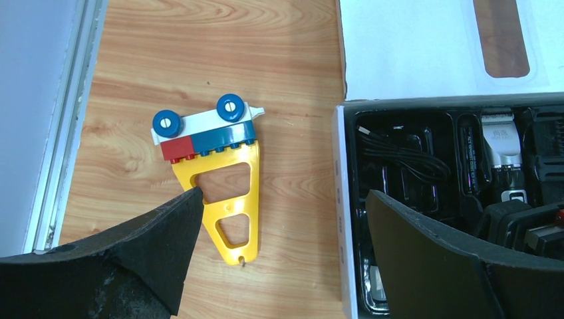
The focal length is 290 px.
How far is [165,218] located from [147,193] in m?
0.255

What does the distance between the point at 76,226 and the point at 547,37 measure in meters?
0.543

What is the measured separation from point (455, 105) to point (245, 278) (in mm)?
286

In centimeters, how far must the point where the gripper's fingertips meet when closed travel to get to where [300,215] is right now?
18.2

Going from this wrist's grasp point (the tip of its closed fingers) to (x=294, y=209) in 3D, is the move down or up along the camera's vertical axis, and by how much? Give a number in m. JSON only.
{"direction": "down", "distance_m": 0.035}

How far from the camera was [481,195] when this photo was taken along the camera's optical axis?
281 millimetres

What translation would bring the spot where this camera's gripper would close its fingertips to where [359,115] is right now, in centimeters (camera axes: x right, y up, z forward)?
(7.4, 6.5, 14.0)

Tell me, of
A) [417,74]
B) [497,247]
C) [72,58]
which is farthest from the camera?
[72,58]

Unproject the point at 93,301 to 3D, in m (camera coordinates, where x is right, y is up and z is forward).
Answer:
(-0.043, -0.031, 0.064)

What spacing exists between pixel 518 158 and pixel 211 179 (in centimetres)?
32.2

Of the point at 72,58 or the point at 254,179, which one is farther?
the point at 72,58

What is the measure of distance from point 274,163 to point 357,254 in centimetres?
13.4

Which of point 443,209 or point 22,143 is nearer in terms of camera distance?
point 443,209

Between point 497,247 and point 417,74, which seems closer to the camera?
point 497,247

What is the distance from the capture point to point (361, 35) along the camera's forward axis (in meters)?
0.287

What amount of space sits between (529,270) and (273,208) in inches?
11.15

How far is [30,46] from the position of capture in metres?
0.342

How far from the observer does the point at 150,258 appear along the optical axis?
0.090m

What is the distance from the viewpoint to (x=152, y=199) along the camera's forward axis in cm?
32.8

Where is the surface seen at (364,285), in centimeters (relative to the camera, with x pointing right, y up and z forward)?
(7.2, -11.4, 26.4)

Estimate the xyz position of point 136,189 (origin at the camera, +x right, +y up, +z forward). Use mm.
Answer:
(-174, -31, 329)

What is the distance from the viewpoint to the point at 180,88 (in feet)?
1.124

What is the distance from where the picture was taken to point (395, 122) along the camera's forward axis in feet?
1.010

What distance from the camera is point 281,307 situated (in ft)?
1.031

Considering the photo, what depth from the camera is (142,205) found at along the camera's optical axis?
0.327 m

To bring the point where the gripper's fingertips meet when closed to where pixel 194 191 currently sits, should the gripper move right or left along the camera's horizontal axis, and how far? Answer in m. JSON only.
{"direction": "left", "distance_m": 0.042}

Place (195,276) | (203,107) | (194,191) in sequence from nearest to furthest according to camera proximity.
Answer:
(194,191), (195,276), (203,107)
